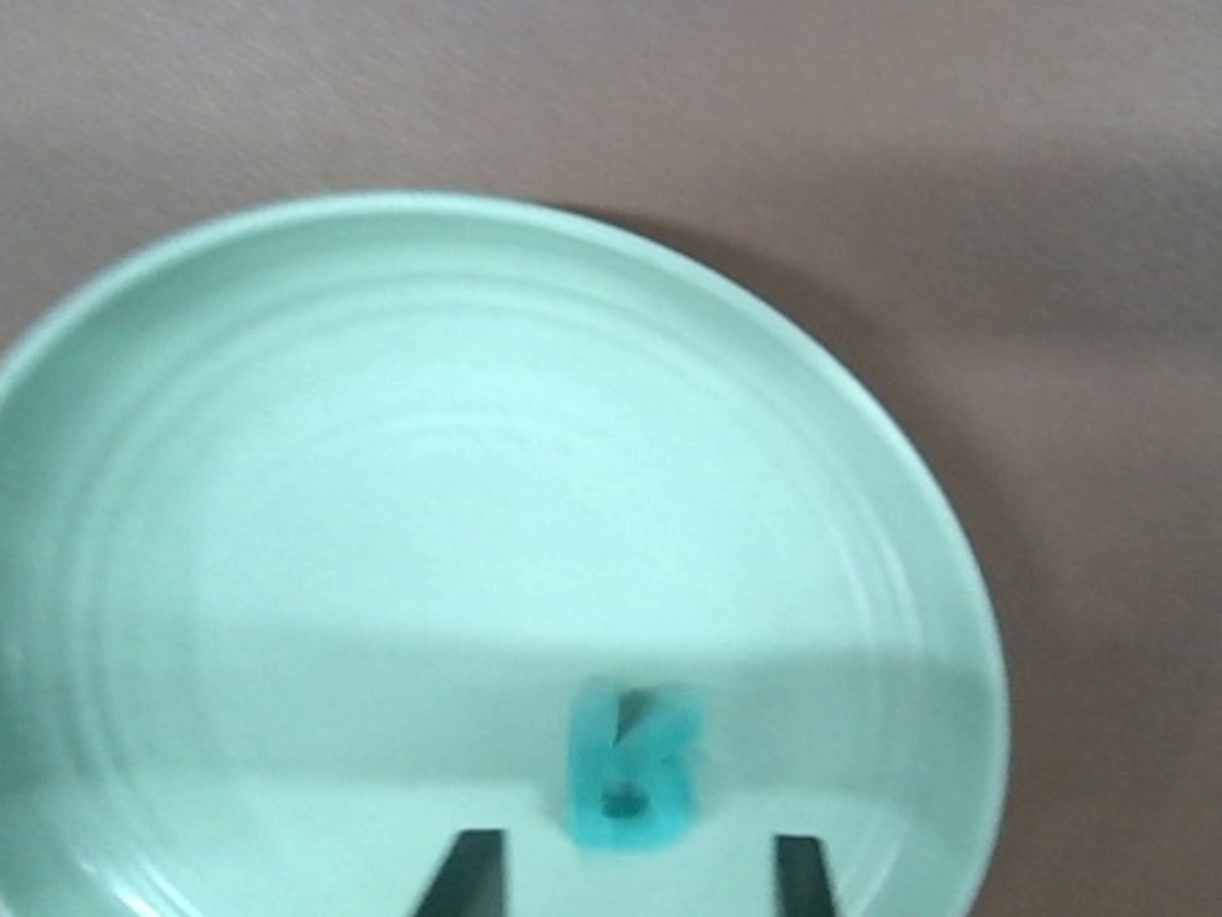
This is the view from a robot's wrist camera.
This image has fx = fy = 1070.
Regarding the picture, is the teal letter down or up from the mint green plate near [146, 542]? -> down
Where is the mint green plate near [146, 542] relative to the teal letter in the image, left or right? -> left
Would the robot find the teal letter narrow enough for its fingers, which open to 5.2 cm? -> Yes
